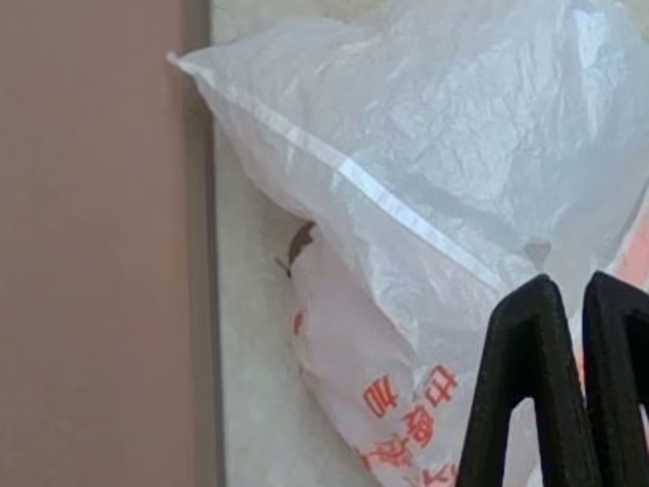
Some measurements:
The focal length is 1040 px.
What's the length of the vector from the point at x=129, y=112 to the limp white plastic new bag at x=457, y=183? A rough figure will do.
19 cm
Estimate the camera's range to the limp white plastic new bag at x=457, y=183. A rough figure will do.
57 cm
Would you say the point at x=441, y=352 is behind the point at x=155, y=120, depth-wise, from the camera's view? (Y/N)
N
Does the camera see the point at x=24, y=113 from a shorter distance than the point at x=161, y=3? (Y/N)
Y
